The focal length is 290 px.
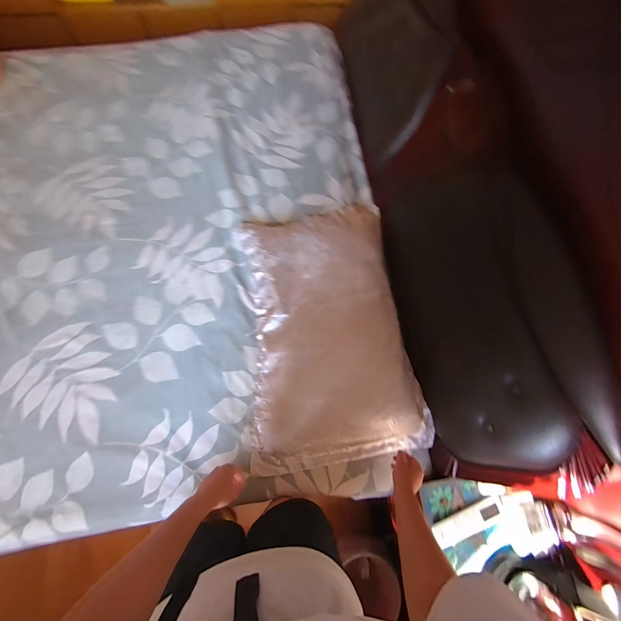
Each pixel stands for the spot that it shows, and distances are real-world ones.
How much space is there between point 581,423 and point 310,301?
0.635m

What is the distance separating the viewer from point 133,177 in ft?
3.333

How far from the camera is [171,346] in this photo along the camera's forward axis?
2.784 ft

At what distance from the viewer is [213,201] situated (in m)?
0.987

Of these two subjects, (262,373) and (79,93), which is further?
(79,93)

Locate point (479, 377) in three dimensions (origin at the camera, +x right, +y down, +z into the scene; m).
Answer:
(0.388, 0.153, 0.662)

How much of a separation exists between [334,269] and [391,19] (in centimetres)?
80.9

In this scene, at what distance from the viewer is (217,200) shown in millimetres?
990

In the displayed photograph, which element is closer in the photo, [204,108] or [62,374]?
[62,374]

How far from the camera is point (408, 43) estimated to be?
87.4 centimetres

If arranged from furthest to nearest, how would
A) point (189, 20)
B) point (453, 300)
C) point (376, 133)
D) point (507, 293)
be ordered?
point (189, 20)
point (376, 133)
point (453, 300)
point (507, 293)

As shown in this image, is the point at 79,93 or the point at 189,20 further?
the point at 189,20

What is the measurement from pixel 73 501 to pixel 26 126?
1250mm

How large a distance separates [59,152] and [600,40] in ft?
4.867

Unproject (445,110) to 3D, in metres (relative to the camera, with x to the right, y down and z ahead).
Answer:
(0.373, -0.555, 0.803)

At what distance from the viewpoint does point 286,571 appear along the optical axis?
1.422 feet

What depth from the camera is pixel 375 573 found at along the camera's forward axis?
42.27 inches

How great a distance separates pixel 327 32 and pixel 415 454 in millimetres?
1682

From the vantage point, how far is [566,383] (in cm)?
55.5

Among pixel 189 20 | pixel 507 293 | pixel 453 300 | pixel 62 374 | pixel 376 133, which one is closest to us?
pixel 507 293

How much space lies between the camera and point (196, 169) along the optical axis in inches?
40.80

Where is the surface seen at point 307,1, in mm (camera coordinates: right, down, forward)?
(-17, -1611, 1508)

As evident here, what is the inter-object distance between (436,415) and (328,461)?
1.045 ft
